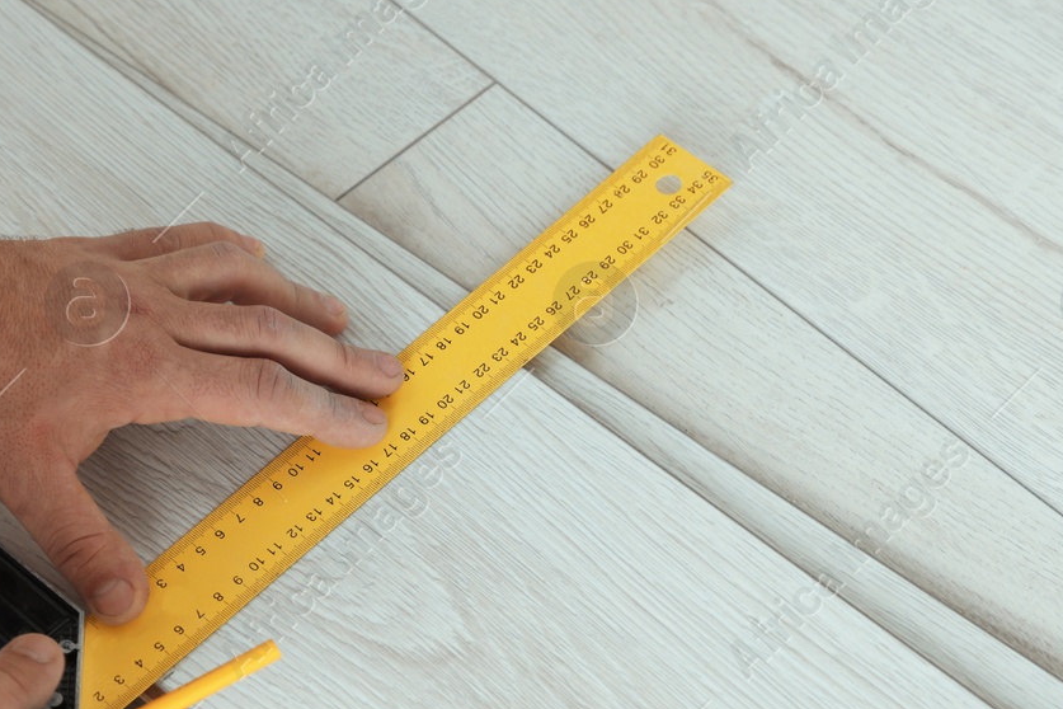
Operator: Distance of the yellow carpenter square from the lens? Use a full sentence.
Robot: From where the picture was taken, the yellow carpenter square is about 26.0 inches away.
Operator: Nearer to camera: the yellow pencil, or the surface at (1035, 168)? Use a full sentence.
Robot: Checking the yellow pencil against the surface at (1035, 168), the one with less depth is the yellow pencil.
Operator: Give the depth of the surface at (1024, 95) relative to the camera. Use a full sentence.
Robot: The range from the camera to the surface at (1024, 95) is 28.6 inches.
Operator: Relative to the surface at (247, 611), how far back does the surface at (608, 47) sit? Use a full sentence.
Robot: Relative to the surface at (247, 611), the surface at (608, 47) is further back by 4.7 inches.
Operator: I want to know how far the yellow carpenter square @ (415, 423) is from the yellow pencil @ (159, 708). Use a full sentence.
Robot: The yellow carpenter square @ (415, 423) and the yellow pencil @ (159, 708) are 5.7 inches apart.
